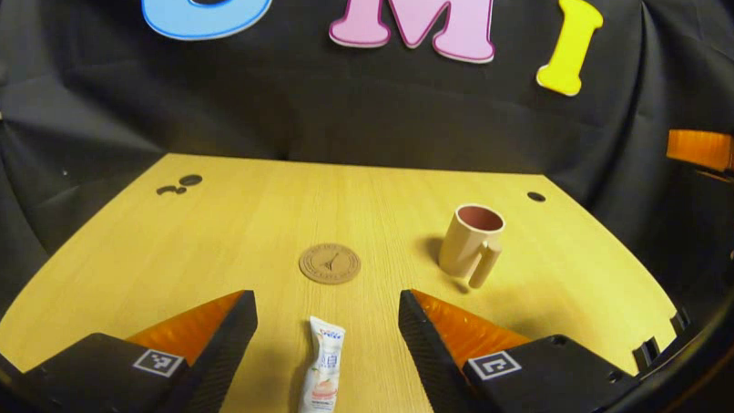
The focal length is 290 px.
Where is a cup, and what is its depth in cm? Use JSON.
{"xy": [472, 243], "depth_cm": 35.5}
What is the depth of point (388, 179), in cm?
64.8
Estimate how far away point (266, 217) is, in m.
0.488
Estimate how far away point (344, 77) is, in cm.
55.7
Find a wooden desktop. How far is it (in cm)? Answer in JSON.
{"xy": [223, 232], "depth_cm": 43.7}
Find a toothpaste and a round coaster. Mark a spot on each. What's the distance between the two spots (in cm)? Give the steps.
Toothpaste: pixel (320, 373), depth: about 21.6 cm
Round coaster: pixel (330, 263), depth: about 40.2 cm
Gap across the image: about 6.8 cm
Depth gap = 40.2 - 21.6 = 18.6 cm
Distance = sqrt(gap across the image^2 + depth gap^2) = sqrt(6.8^2 + 18.6^2) = 19.8 cm
